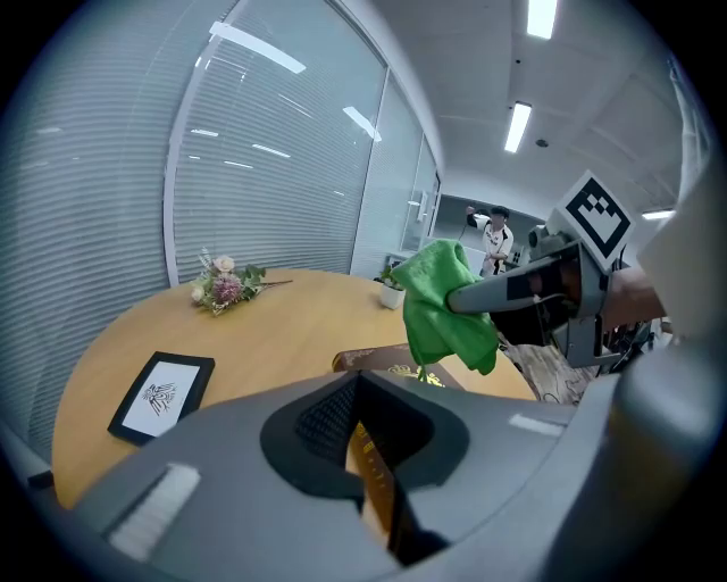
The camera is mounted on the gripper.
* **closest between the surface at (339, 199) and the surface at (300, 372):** surface at (300, 372)
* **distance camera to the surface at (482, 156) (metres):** 2.7
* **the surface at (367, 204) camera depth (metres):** 1.3
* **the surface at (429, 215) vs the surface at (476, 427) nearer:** surface at (476, 427)
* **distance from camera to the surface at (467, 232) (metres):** 3.9
